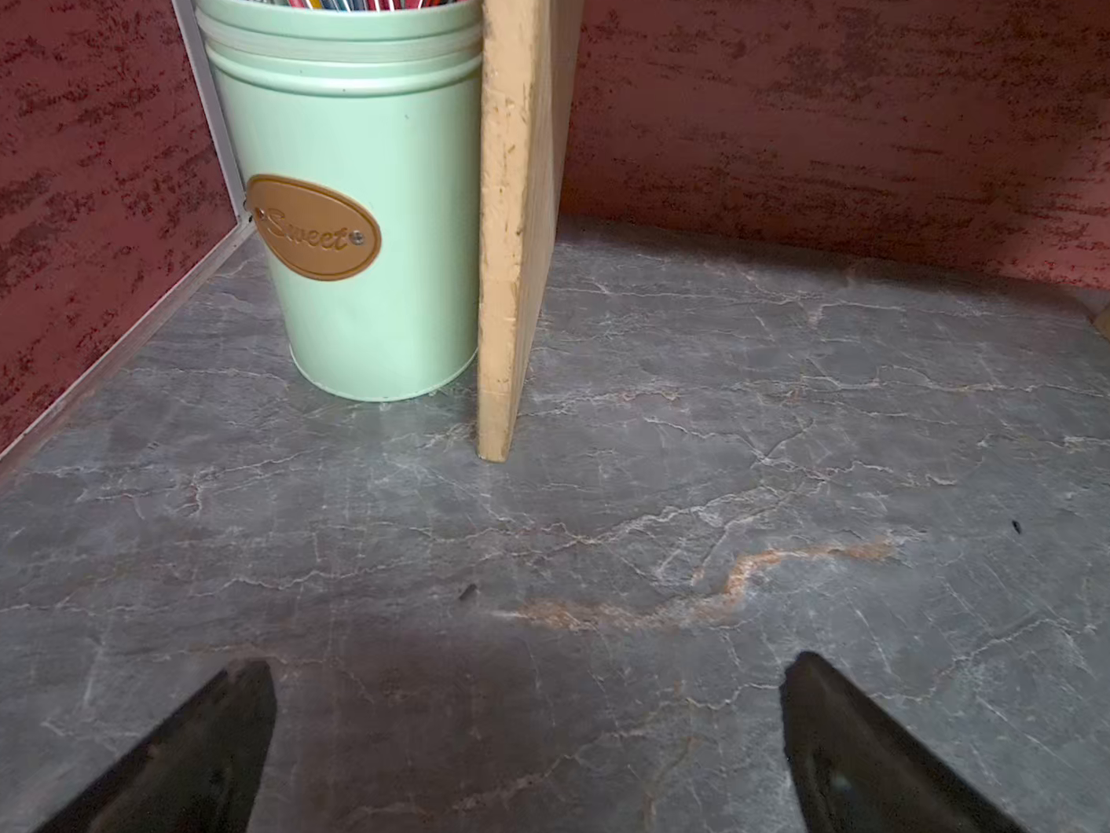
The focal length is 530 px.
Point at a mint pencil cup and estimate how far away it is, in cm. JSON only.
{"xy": [349, 91], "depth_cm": 17.4}
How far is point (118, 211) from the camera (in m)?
0.335
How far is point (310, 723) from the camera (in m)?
0.168
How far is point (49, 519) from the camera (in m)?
0.209
